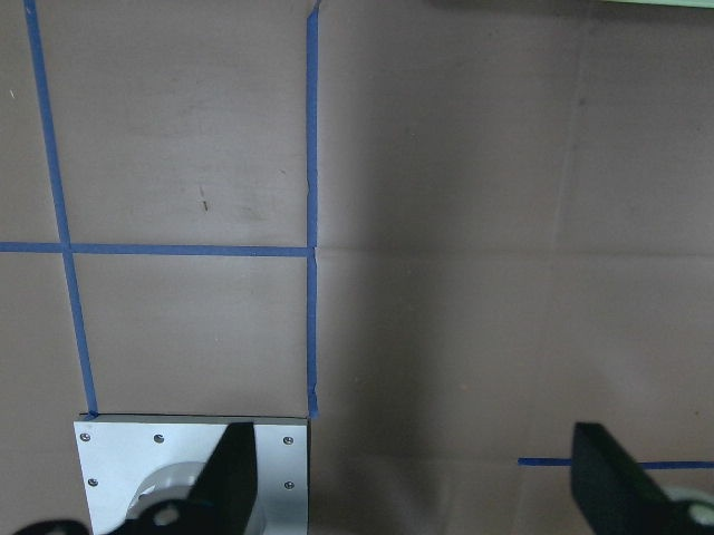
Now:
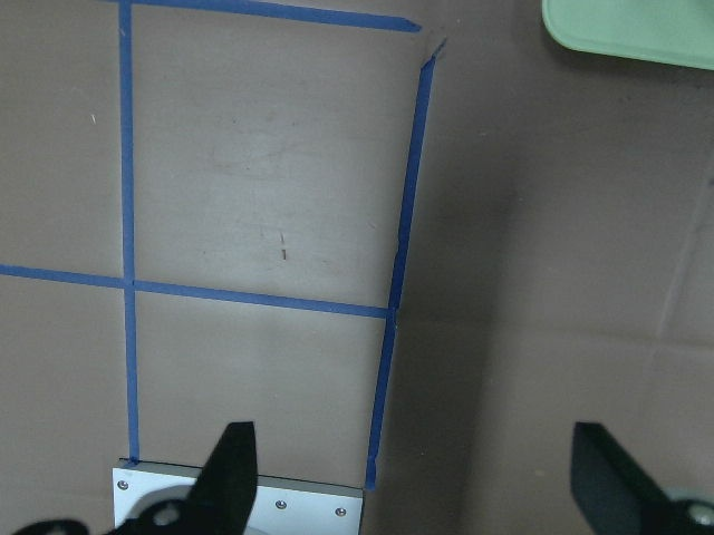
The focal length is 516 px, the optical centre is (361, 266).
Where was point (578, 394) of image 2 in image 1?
[489, 309]
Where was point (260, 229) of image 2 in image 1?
[180, 184]
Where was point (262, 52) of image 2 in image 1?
[160, 18]
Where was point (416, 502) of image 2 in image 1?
[357, 424]
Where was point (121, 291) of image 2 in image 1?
[59, 255]
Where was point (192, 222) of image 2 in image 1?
[116, 183]
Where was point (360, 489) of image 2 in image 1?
[305, 418]
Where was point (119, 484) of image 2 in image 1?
[82, 436]
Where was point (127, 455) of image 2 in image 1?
[86, 409]
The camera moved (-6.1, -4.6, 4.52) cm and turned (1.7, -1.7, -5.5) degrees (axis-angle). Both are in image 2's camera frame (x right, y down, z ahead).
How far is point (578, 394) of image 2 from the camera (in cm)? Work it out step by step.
Same point in image 1: (489, 309)
Lens distortion: small
Corrected for the turn = (489, 309) rotated by (-1.7, 1.7, 5.5) degrees = (500, 338)
Shift in x = 500 - 578 = -78 px
Pixels from centre = 500 - 361 = 139 px
Depth = (focal length × move right - pixels from centre × move ahead) / shift = (516 × (-6.1) - 139 × 4.52) / (-78) = (-3147.6 - 628.28) / (-78) = -3775.88 / (-78) = 48.4 cm
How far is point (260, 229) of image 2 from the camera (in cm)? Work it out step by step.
Same point in image 1: (180, 184)
Lens distortion: small
Corrected for the turn = (180, 184) rotated by (-1.7, 1.7, 5.5) degrees = (206, 184)
Shift in x = 206 - 260 = -54 px
Pixels from centre = 206 - 361 = -155 px
Depth = (focal length × move right - pixels from centre × move ahead) / shift = (516 × (-6.1) - (-155) × 4.52) / (-54) = (-3147.6 - (-700.6)) / (-54) = -2447 / (-54) = 45.3 cm
